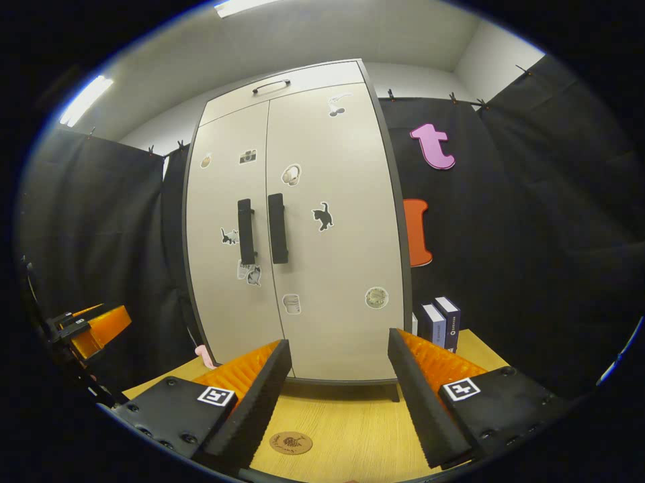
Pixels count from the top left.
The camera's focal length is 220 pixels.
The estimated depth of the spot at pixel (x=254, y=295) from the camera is 42.8 cm.
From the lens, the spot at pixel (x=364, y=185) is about 37.6 cm away.
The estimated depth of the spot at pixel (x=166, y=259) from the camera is 95.3 cm.
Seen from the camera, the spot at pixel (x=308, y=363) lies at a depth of 41.1 cm.
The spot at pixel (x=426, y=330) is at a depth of 49.6 cm.
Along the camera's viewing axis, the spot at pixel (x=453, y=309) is 44.7 cm out.
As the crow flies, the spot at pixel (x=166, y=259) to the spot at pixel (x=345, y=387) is 110.2 cm.
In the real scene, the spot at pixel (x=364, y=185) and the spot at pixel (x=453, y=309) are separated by 41.0 cm, point to point.
